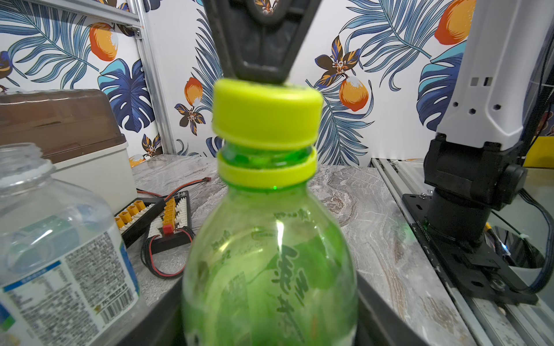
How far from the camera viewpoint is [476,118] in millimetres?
226

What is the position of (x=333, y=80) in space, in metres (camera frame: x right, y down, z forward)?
(0.171, -0.218, 0.546)

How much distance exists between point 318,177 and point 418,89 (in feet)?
1.13

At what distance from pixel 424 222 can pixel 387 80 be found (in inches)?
14.26

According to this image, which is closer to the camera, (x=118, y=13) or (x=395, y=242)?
(x=395, y=242)

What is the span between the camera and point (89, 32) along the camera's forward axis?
0.51 metres

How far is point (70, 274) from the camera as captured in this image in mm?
128

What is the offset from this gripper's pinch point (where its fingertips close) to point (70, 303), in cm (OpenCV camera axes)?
(-13.6, 3.8, 3.6)

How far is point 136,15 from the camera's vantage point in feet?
1.96

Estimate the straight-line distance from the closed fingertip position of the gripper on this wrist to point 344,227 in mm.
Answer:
263

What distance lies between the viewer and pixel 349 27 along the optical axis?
49.4cm

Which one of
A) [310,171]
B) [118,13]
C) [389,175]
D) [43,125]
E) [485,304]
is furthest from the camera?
[118,13]

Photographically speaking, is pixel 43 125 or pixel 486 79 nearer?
pixel 486 79

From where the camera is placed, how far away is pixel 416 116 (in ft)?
1.74

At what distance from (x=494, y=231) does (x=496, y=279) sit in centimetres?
8.3

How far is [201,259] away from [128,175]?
0.38 m

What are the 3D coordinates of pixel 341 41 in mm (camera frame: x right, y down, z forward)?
(180, -299, 509)

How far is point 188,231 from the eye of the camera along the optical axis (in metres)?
0.30

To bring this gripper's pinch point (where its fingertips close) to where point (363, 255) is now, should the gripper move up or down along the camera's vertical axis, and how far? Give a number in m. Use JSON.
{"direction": "down", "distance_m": 0.071}

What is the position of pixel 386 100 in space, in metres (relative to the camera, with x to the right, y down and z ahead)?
(0.311, -0.162, 0.532)

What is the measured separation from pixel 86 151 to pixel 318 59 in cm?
53.8

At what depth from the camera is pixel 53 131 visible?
10.41 inches

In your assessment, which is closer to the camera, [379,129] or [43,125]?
[43,125]

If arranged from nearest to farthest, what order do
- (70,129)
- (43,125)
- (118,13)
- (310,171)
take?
(310,171)
(43,125)
(70,129)
(118,13)

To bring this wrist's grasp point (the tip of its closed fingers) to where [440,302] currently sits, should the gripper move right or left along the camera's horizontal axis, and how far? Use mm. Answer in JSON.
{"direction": "right", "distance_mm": 187}

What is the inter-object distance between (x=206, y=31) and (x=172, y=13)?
0.398ft

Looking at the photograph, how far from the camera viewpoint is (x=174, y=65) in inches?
25.59
